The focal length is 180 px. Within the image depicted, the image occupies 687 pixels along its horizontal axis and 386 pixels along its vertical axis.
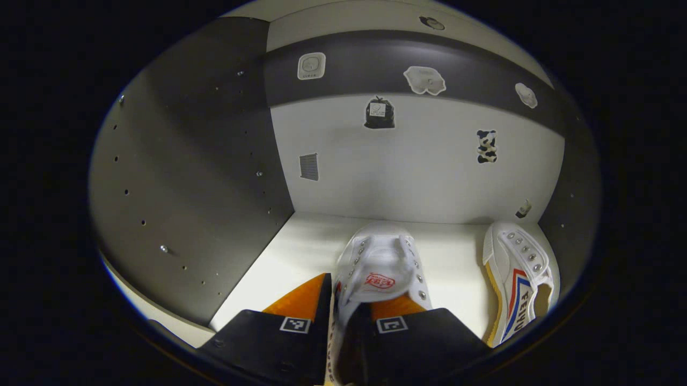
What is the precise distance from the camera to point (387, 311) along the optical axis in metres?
0.071

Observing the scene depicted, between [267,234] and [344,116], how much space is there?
214 mm

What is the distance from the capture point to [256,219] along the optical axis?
0.679 ft

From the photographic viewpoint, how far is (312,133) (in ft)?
0.649

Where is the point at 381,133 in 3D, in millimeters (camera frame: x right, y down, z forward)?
(44, -79, 181)

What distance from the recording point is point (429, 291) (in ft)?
0.524

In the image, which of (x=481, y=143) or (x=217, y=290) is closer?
(x=217, y=290)

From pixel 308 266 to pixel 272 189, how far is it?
0.442 ft

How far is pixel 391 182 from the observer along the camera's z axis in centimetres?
21.8

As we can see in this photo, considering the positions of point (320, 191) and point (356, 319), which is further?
point (320, 191)

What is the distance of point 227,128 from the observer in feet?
0.439

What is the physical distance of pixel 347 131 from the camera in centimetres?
18.7

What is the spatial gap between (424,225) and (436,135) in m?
0.168

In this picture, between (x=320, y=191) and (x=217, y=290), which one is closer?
(x=217, y=290)

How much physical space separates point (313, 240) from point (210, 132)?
222mm

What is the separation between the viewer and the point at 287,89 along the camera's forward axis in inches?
6.47

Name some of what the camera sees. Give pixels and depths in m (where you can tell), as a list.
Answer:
- white cabinet shelf (300,252): 0.239 m
- white canvas shoe (378,262)

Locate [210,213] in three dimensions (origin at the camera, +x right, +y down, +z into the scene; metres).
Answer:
(-0.129, 0.021, 0.130)
